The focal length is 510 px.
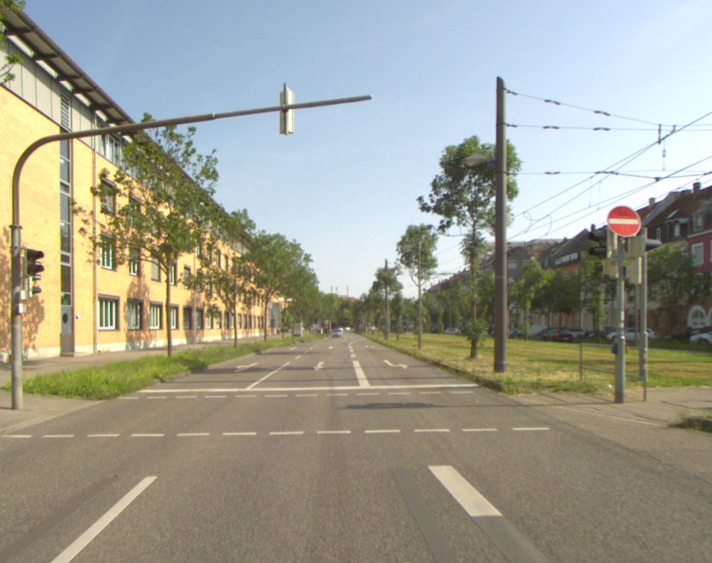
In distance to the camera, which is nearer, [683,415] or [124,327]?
[683,415]

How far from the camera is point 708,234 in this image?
182ft

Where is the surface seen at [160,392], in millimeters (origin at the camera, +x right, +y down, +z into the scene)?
(-5433, 3026, 13134)

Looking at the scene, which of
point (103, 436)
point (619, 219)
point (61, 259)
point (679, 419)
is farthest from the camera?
point (61, 259)

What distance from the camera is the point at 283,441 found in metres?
7.17

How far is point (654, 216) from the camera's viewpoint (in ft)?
230

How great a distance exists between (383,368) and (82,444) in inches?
494

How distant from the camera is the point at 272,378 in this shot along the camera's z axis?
1647 centimetres

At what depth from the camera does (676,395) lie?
1099cm

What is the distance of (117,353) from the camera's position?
26.3 meters

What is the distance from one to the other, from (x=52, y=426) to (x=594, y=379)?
12.5m

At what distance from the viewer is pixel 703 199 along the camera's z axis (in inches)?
2455

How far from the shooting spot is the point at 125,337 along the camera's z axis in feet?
96.9

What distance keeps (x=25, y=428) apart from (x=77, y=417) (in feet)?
3.65

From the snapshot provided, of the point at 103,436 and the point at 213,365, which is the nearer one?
the point at 103,436

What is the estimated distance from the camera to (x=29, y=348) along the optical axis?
2004 cm

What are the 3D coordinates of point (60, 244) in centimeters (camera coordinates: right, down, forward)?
(-1418, -176, 2297)

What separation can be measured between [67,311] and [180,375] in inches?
428

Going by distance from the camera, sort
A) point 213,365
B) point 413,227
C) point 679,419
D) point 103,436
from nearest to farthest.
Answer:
point 103,436, point 679,419, point 213,365, point 413,227

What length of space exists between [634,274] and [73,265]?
2374 cm

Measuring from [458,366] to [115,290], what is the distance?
21.4 meters

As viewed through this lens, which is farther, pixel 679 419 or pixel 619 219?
pixel 619 219

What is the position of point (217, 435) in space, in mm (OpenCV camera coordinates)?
(-2258, 2455, 7664)
